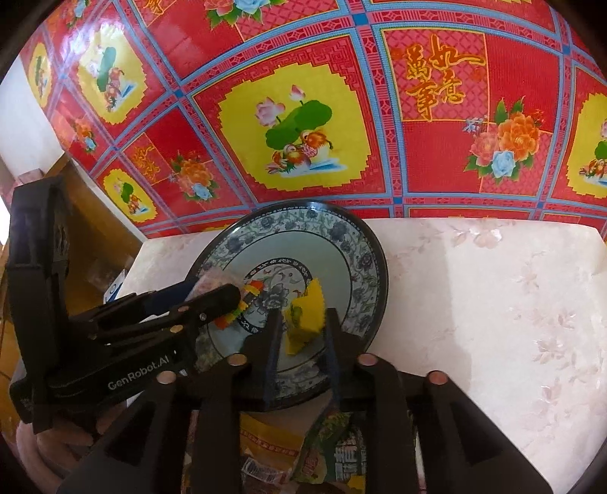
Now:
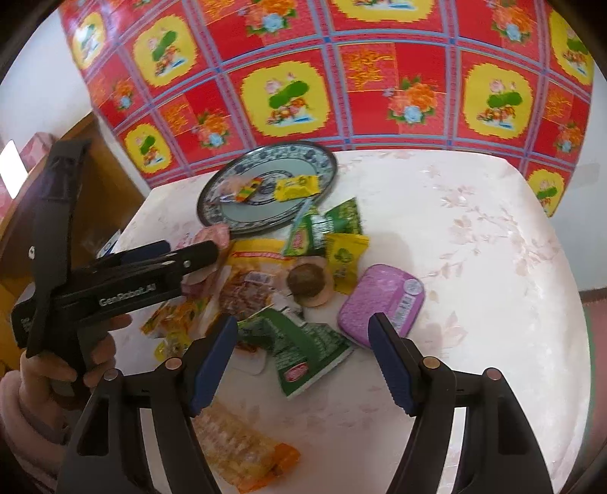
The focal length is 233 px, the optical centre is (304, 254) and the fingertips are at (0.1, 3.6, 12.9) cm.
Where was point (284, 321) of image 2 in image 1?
out of view
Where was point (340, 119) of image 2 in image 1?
[388, 167]
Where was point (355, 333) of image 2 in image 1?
out of view
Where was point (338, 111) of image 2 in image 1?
[385, 154]
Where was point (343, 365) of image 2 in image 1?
out of view
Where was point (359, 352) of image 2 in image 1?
out of view
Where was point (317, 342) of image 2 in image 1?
out of view
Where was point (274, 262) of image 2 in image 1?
[283, 457]
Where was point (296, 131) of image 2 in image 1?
[315, 184]
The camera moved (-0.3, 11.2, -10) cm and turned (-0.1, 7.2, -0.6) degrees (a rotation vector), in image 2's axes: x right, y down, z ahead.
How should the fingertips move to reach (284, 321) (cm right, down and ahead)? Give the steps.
Match in image 1: out of view, so can't triangulate
Depth ~ 13.0 cm
Right of the camera = (x - centre x) * depth / focal length = (284 - 304) * 13.0 / 233 = -1.1 cm
Down from the camera = (y - centre y) * depth / focal length = (321 - 254) * 13.0 / 233 = 3.7 cm
Offset = (right, down, depth) - fingertips = (-1.1, 3.7, 13.0) - (0.1, 3.6, 12.9) = (-1.2, 0.1, 0.1) cm
If I closed now, would that point be between the fingertips? yes
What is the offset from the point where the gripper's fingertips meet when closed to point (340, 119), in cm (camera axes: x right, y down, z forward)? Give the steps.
Match in image 1: (388, 167)
Lens distortion: too large to triangulate
Depth ~ 27.0 cm
Right of the camera ~ 4.8 cm
Down from the camera ~ -17.9 cm
Offset = (right, down, depth) - fingertips = (4.8, -17.9, 27.0) - (0.1, 3.6, 12.9) = (4.7, -21.5, 14.1) cm
If I closed now, would that point be between the fingertips? no
